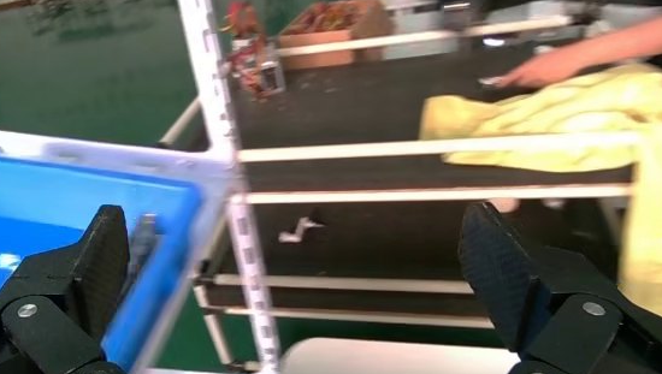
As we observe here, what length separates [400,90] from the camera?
1456 millimetres

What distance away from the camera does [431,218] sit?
1600mm

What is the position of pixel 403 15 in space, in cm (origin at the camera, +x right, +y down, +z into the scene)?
(24.5, -60.0, 187.8)

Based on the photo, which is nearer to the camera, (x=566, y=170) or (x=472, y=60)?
(x=566, y=170)

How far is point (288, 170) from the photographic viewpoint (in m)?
1.190

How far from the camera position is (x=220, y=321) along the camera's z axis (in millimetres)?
1461

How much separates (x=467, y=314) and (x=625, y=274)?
1.152ft

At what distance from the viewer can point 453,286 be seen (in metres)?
1.357

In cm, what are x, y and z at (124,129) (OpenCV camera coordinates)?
(-155.5, -43.6, 377.9)

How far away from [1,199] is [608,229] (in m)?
1.479

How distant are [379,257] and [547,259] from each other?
1.350 meters

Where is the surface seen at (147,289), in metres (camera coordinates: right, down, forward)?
(-0.140, 0.078, 0.384)

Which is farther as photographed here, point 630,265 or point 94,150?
point 630,265

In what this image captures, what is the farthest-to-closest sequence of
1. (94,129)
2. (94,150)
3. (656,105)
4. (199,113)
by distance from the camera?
(94,129)
(199,113)
(656,105)
(94,150)

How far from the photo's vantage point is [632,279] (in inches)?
44.14

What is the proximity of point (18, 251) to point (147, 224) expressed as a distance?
13.3 cm

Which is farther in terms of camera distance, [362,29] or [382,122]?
[362,29]

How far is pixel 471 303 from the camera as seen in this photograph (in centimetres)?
135.1

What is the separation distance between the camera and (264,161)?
47.78 inches

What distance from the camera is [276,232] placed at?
5.174ft

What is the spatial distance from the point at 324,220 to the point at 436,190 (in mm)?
562

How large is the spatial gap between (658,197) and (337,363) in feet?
2.237

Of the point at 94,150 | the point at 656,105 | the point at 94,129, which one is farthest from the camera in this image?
the point at 94,129
